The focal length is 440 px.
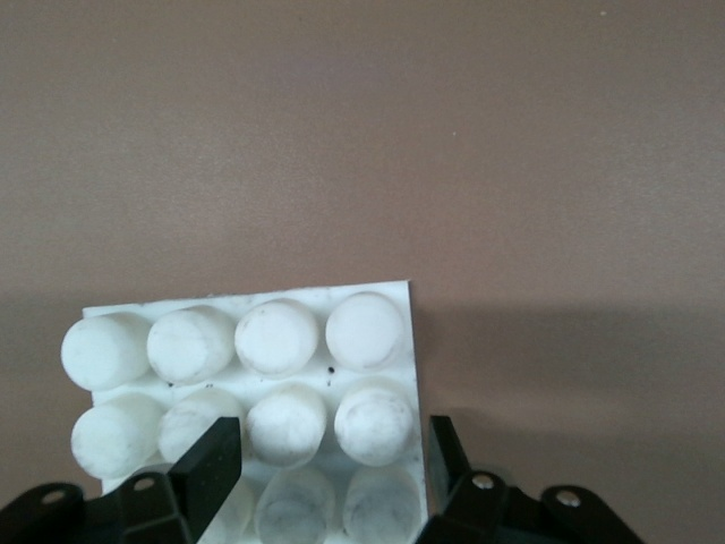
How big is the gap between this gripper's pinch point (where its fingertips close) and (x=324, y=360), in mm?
27

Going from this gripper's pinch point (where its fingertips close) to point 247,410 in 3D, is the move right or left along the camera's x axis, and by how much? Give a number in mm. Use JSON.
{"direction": "left", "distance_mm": 35}

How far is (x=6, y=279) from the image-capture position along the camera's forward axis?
179 mm

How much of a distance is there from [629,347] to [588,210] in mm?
54

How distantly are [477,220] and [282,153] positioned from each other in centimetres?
7.9

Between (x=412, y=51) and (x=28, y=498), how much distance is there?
18.0cm

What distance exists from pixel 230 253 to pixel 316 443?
0.259 ft

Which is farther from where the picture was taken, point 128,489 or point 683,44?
point 683,44

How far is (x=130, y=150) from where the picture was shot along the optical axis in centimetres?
17.3

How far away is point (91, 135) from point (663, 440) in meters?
0.252

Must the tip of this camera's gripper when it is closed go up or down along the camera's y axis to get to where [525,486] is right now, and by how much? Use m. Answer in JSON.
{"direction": "down", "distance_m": 0.022}

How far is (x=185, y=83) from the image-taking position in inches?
6.73

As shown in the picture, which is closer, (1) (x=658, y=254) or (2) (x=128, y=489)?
(2) (x=128, y=489)

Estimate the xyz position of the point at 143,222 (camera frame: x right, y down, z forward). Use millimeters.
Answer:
(-89, -20, 174)

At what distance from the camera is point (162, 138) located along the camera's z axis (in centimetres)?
17.2

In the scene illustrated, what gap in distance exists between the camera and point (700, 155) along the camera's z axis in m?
0.160

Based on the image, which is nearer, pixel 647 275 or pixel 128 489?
pixel 128 489

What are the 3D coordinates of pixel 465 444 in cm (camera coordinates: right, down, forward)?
(3.9, 6.6, 16.9)

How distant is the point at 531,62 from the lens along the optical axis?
16.2 cm

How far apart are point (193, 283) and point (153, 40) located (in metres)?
0.097

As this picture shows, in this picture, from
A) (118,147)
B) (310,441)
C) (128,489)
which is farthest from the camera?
(118,147)

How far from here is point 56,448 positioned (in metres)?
0.181

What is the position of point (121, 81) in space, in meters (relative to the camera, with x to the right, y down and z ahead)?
(-0.097, -0.077, 0.172)

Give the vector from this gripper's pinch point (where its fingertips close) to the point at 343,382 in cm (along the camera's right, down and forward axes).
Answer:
(0.3, -1.8, 0.4)

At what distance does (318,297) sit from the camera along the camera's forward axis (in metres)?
0.167

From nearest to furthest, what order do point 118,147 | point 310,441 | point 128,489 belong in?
point 128,489, point 310,441, point 118,147

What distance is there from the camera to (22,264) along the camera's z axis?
0.178 meters
